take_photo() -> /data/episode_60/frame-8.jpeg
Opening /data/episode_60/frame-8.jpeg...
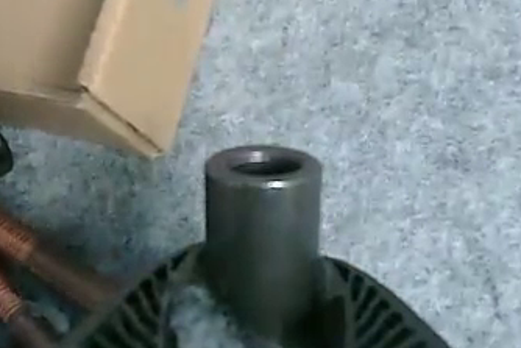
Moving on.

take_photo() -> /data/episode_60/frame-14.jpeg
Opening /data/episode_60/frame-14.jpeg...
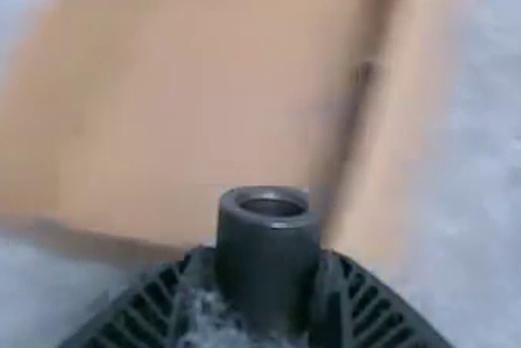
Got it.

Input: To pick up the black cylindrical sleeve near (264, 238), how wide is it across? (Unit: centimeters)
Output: 1.7 cm
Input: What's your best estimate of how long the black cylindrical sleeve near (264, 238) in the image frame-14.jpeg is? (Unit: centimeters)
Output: 2.6 cm
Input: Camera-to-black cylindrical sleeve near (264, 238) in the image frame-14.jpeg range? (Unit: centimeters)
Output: 10.9 cm
